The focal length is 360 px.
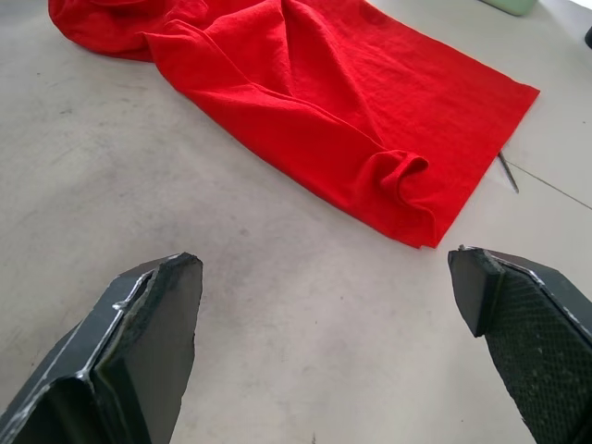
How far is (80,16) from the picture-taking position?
0.278 m

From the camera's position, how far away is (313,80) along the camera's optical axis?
11.51 inches

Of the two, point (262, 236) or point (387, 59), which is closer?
point (262, 236)

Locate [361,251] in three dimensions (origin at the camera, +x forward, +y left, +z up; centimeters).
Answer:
(21.4, -3.8, -1.9)

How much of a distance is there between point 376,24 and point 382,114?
12.7 centimetres

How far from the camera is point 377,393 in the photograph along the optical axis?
175mm

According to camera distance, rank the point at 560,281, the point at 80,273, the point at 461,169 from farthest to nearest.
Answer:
the point at 461,169 → the point at 80,273 → the point at 560,281

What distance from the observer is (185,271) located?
8.5 cm

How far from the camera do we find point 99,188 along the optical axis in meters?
0.223

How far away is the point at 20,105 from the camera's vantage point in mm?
252

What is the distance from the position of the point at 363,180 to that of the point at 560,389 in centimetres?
17.6

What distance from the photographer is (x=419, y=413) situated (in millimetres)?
169

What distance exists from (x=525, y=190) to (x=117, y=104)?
29.6cm

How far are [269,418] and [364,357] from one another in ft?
0.180

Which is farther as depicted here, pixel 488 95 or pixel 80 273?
pixel 488 95

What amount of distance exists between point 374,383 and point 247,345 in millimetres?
66

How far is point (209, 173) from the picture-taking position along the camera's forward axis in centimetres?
23.5

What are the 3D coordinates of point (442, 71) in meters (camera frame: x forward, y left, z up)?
(0.318, -0.129, 0.131)

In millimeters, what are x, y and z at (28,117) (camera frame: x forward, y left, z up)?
(248, 185, 70)

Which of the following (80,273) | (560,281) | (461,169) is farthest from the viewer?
(461,169)

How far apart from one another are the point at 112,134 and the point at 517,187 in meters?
0.282

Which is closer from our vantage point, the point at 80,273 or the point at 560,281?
the point at 560,281

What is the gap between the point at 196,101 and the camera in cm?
26.0
